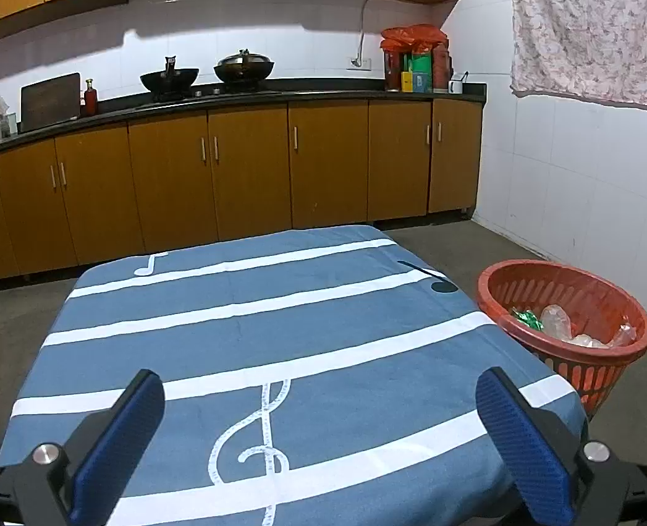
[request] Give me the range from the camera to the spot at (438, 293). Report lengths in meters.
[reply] Estimated at 0.479 m.
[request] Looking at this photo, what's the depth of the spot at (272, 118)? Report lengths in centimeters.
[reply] 169.0 cm or so.
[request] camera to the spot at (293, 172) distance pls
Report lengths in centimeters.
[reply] I'd say 182.8 cm.
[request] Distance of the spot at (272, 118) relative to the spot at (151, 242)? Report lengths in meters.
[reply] Estimated: 0.840 m.
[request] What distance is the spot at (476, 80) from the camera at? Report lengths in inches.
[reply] Maybe 78.0 in.
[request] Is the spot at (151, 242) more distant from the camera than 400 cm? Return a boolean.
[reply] false
